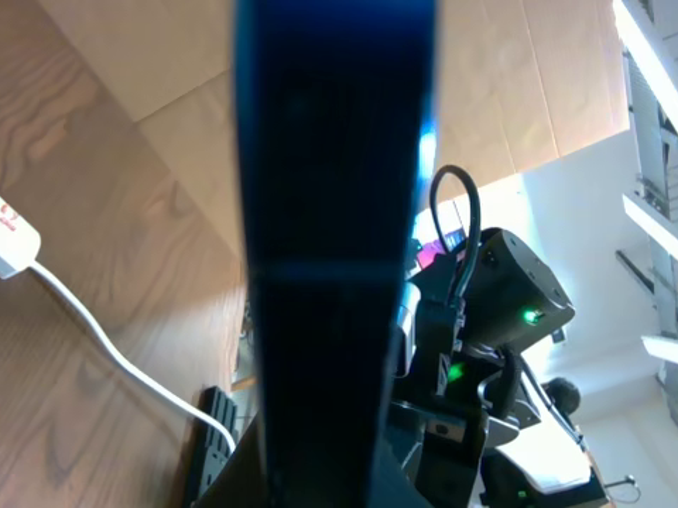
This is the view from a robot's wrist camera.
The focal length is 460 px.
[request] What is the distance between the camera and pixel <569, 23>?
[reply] Estimated at 0.710 m.
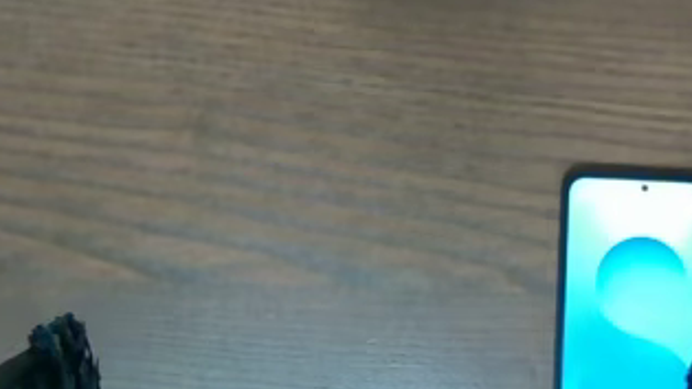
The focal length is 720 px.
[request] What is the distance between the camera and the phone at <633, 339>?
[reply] Estimated at 0.325 m.
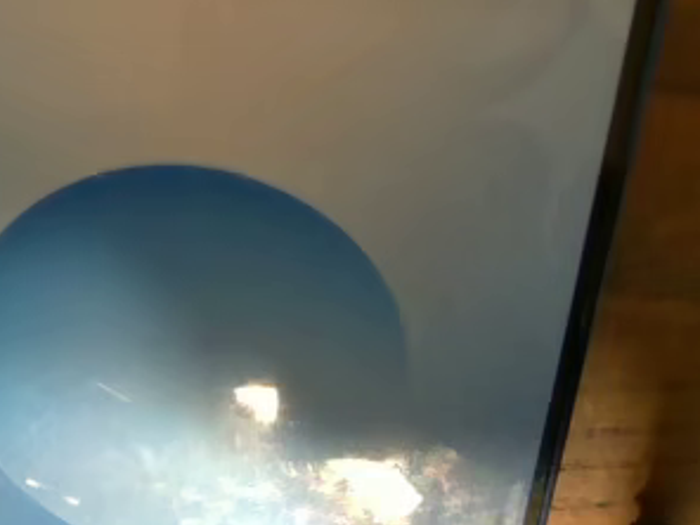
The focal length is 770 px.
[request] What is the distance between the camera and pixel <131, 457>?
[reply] Estimated at 0.079 m.
